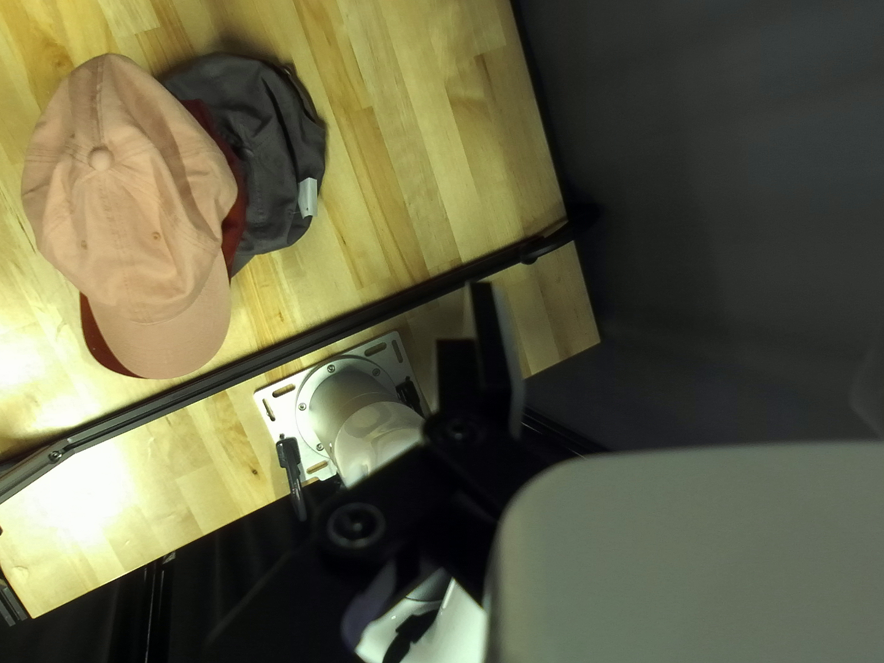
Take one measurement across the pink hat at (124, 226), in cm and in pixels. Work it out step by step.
Actual size ≈ 16.6 cm
Endpoints: (61, 272), (223, 156)
Size in the image = sqrt((223 - 61)^2 + (272 - 156)^2) = 199 px
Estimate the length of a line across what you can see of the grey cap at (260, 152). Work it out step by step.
Actual size ≈ 18.7 cm
Endpoints: (224, 53), (294, 242)
Size in the image = sqrt((294 - 224)^2 + (242 - 53)^2) = 202 px
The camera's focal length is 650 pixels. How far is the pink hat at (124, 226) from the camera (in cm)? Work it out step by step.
Distance from the camera = focal length * actual size / size in the image = 650 * 16.6 / 199 = 54.2 cm
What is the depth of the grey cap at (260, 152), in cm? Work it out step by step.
Distance from the camera = focal length * actual size / size in the image = 650 * 18.7 / 202 = 60.2 cm
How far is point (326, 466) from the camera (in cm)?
76.9
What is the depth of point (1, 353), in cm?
63.7
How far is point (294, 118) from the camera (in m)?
0.639
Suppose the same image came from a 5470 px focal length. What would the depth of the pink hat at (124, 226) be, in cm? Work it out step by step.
Distance from the camera = focal length * actual size / size in the image = 5470 * 16.6 / 199 = 456.3 cm
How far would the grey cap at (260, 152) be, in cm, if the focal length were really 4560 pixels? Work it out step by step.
Distance from the camera = focal length * actual size / size in the image = 4560 * 18.7 / 202 = 422.1 cm
